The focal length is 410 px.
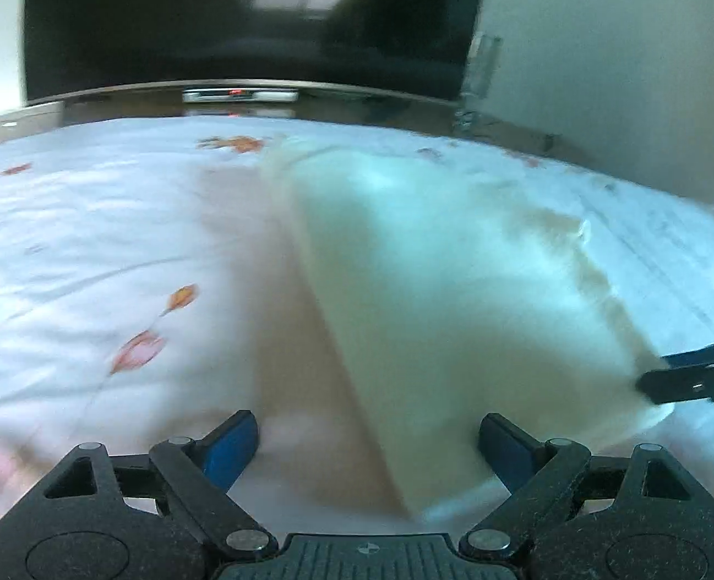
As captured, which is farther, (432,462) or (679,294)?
(679,294)

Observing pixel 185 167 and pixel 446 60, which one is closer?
pixel 185 167

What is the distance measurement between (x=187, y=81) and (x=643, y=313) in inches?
37.70

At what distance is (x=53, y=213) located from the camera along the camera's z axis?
0.934ft

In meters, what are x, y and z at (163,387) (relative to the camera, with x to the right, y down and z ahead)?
(-0.094, 0.046, 0.182)

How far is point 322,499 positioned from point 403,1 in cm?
92.9

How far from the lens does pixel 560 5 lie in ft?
2.996

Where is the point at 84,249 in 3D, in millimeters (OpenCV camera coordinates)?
(-198, -34, 255)

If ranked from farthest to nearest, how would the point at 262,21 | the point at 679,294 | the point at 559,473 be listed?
the point at 262,21 > the point at 679,294 > the point at 559,473

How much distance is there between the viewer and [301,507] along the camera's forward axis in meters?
0.149

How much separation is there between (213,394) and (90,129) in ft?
1.654

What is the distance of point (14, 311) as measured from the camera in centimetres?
19.5

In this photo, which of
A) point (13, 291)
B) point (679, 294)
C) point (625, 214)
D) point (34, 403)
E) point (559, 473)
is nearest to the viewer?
point (559, 473)

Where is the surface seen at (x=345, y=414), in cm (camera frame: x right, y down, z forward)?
(-0.5, 5.8, 18.9)

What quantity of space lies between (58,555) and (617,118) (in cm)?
156.1

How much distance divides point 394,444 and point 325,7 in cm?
89.0

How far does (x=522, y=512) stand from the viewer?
0.063 metres

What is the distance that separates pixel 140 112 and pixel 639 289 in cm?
104.6

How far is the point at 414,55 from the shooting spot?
81.9 cm

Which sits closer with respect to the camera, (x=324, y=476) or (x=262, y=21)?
(x=324, y=476)

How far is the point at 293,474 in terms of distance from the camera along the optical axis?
161mm

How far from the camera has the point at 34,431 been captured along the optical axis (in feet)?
0.468

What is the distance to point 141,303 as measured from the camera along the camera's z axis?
0.224m
